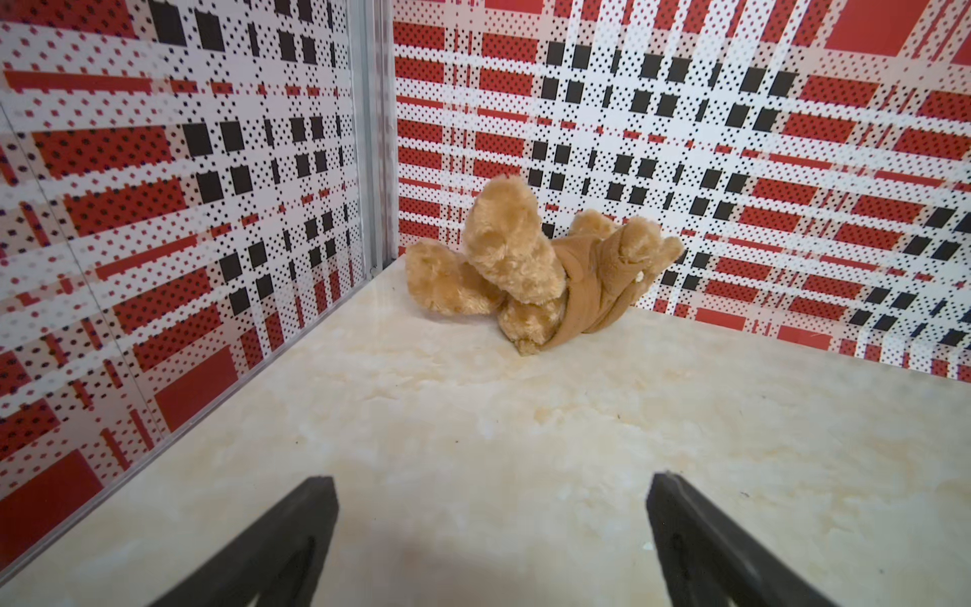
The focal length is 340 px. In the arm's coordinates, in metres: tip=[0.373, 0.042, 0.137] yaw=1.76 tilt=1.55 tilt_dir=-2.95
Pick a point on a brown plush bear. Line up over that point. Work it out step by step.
Brown plush bear: pixel (558, 287)
Going straight down, the gripper lands: below the picture
Offset right in the picture ≈ 0.067 m
Offset up in the picture ≈ 0.218 m
Picture right, in the arm's axes = (cos(yaw), sin(yaw)) = (cos(1.76), sin(1.76)) = (-0.188, 0.982)
Picture up, in the arm's axes = (-sin(yaw), cos(yaw)) = (-0.982, -0.188)
Move = offset right × picture right + offset up × picture up = 0.067 × (-0.188, 0.982) + 0.218 × (-0.982, -0.188) = (-0.227, 0.025) m
New position = tip + move = (0.373, 0.042) + (-0.227, 0.025) = (0.146, 0.067) m
Length of the move = √((-0.227)² + 0.025²) = 0.228 m
Lined up before moving (within 0.02 m)? 0.228 ≥ 0.02, so no
